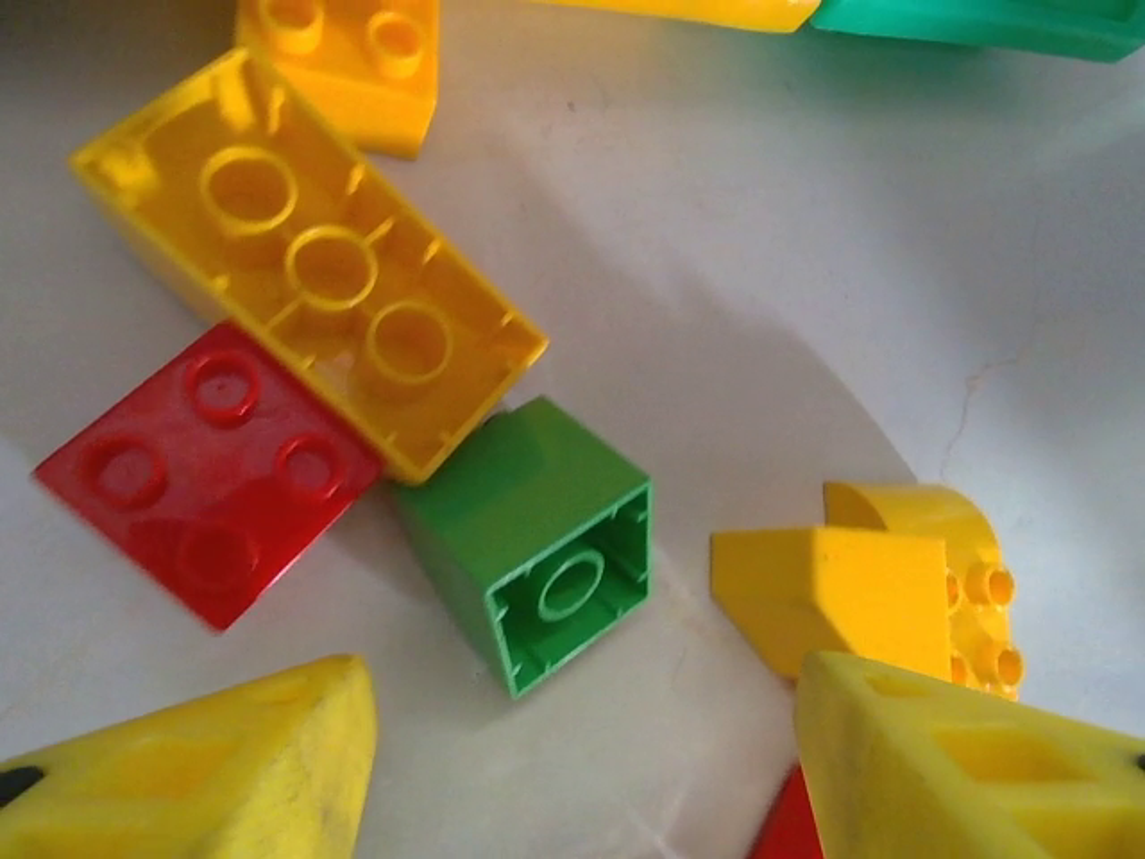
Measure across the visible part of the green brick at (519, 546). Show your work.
Actual size: about 3.9 cm
Edges: (445, 603), (632, 461)
Size in the image = sqrt((632 - 445)^2 + (603 - 461)^2) = 235 px
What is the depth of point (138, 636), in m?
0.105
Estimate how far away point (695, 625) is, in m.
0.143
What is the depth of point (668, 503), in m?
0.145
